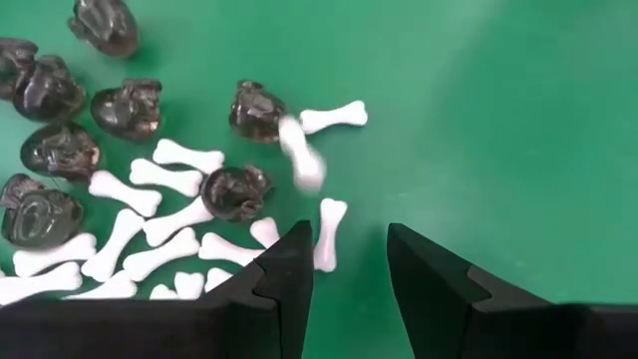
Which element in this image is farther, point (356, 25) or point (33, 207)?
point (356, 25)

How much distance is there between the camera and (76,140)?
10.9 cm

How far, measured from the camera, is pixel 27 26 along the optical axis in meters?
0.13

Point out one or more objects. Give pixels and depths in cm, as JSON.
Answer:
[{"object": "white bone", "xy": [328, 234], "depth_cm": 11.5}]

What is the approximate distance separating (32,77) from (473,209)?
16.4cm

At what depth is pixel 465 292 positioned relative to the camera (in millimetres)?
61

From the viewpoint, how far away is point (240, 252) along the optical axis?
11.1 centimetres

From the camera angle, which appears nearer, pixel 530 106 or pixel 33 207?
pixel 33 207

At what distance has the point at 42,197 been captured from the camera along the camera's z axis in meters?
0.10

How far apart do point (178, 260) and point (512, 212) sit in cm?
12.4

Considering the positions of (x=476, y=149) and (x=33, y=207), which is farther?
(x=476, y=149)

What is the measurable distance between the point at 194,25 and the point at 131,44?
0.083 feet

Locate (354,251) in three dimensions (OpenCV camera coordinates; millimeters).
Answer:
(12, 26, 117)

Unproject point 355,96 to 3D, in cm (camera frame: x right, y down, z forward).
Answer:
(1.3, -3.3, 12.8)

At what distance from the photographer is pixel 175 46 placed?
128 mm

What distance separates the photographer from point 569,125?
0.13 m

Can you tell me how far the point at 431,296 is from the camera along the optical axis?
0.07 m

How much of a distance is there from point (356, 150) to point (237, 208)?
0.05m
